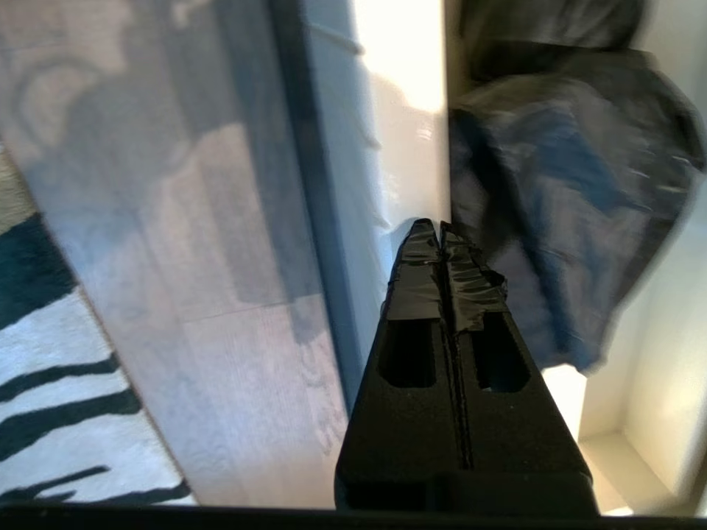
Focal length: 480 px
1. I wonder if the spot at pixel (261, 324) is further away from the camera than the spot at pixel (278, 71).
yes
2. The spot at pixel (231, 322) and the spot at pixel (47, 72): which one is nearer to the camera? Use a full sentence.
Of the spot at pixel (231, 322) and the spot at pixel (47, 72), the shallower in depth is the spot at pixel (47, 72).
3. For this image, is the camera closer to the spot at pixel (46, 201) or not, when compared with the spot at pixel (205, 315)?
yes
